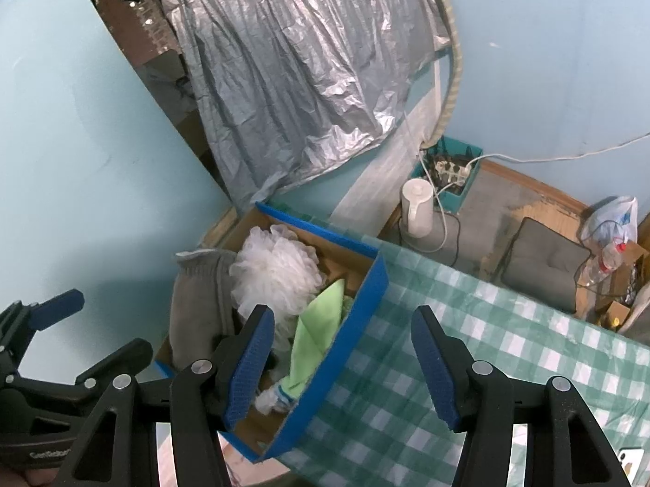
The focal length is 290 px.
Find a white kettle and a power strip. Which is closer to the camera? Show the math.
White kettle: at (418, 208), depth ≈ 104.2 cm
Power strip: at (450, 171), depth ≈ 126.0 cm
Comparison: 104.2 < 126.0
Closer to the camera: white kettle
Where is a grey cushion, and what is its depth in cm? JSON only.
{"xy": [543, 264], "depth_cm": 79.1}
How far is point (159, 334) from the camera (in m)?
0.491
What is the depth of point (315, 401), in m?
0.333
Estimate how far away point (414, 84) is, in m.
0.961
